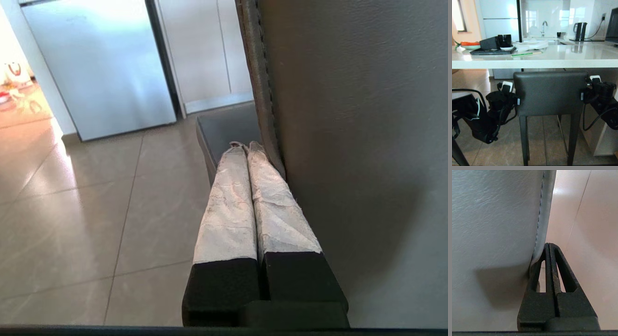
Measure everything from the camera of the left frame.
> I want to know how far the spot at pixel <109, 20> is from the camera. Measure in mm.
It's roughly 1642mm from the lens.
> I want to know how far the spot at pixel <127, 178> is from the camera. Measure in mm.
It's roughly 1529mm from the lens.
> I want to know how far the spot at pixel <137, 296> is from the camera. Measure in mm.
It's roughly 937mm from the lens.
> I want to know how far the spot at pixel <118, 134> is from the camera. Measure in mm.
It's roughly 2016mm from the lens.
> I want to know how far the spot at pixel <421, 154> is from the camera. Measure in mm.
It's roughly 151mm from the lens.
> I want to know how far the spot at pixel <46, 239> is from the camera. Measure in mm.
It's roughly 1224mm from the lens.
